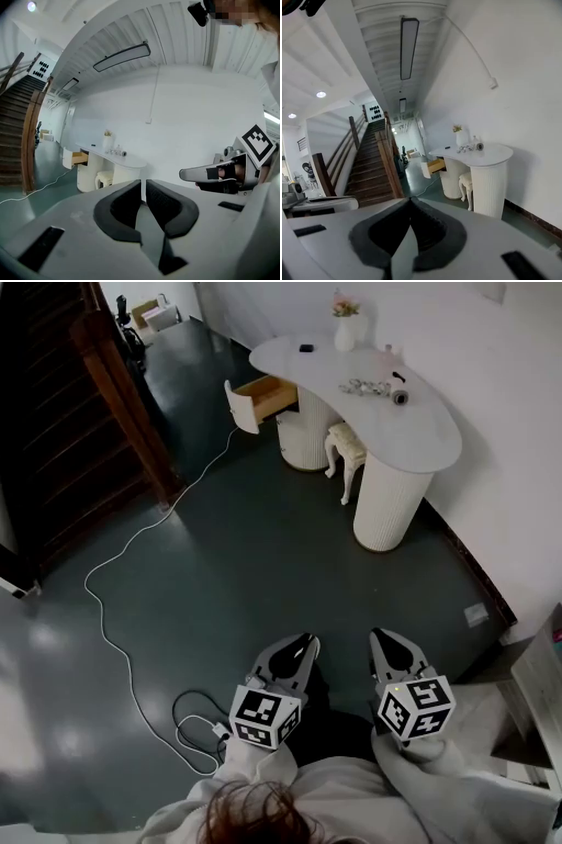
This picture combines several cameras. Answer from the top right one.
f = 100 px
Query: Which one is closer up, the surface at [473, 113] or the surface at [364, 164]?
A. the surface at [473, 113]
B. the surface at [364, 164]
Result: A
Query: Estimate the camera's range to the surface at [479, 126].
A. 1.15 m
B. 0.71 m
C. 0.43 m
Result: A
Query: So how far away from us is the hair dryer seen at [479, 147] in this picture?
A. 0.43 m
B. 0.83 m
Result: B
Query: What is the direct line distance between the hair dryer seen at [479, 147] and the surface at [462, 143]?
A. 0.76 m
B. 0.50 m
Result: B
